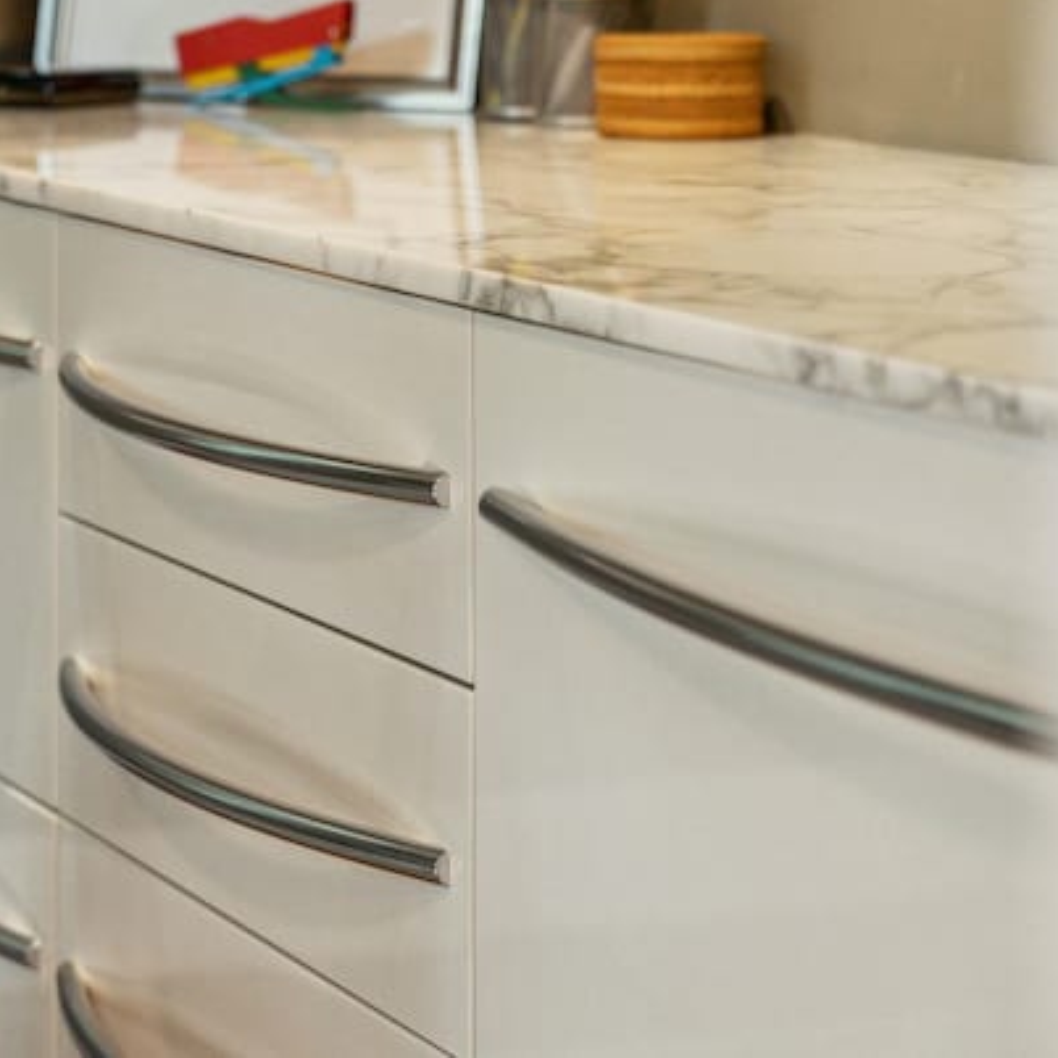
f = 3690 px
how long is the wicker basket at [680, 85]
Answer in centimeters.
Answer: About 10.9 centimeters
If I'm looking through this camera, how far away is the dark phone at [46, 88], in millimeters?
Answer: About 2662 millimeters
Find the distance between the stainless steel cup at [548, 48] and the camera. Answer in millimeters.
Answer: About 2540 millimeters
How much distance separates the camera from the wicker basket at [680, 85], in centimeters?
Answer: About 240.7 centimeters
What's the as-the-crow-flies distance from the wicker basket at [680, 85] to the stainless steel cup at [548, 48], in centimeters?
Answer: About 15.9 centimeters
